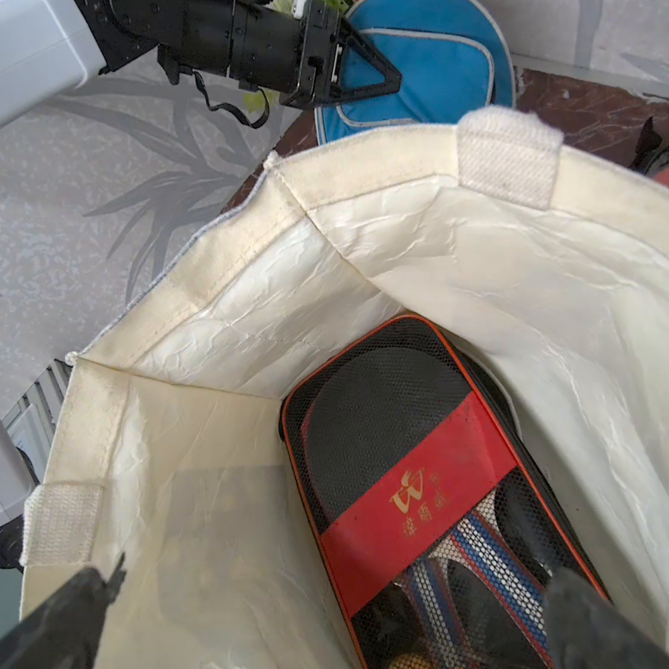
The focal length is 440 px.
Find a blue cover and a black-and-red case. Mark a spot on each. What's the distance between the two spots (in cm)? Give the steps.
Blue cover: pixel (431, 28), depth ≈ 41.1 cm
Black-and-red case: pixel (443, 534), depth ≈ 31.3 cm
Gap across the image ≈ 40.6 cm
Depth gap = 41.1 - 31.3 = 9.8 cm
Distance = √(gap across the image² + depth gap²) = √(40.6² + 9.8²) = 41.8 cm
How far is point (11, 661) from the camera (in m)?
0.069
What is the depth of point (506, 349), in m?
0.331
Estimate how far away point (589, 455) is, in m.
0.290
